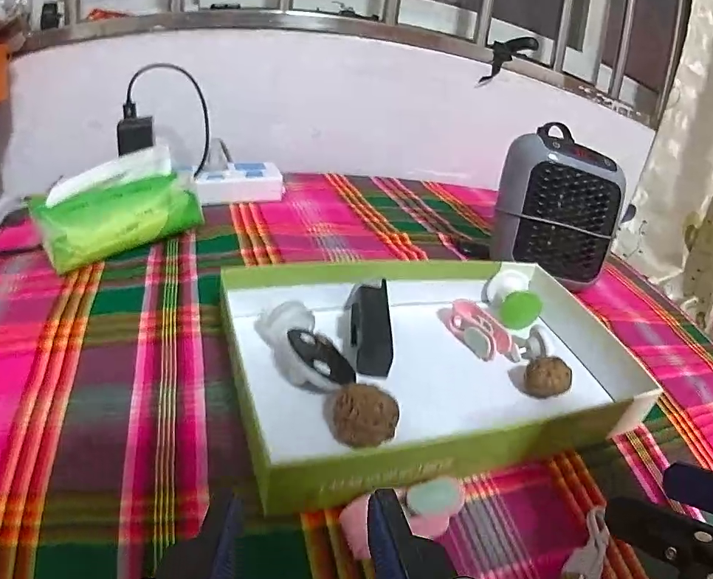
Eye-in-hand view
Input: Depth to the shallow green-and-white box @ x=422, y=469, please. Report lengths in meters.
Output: 0.176m
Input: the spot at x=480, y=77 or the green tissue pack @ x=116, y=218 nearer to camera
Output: the green tissue pack @ x=116, y=218
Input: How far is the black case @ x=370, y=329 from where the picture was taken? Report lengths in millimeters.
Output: 246mm
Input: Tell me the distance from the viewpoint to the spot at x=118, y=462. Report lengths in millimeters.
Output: 172mm
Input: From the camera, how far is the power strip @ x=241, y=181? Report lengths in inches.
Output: 17.9in
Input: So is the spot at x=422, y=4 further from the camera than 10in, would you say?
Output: yes
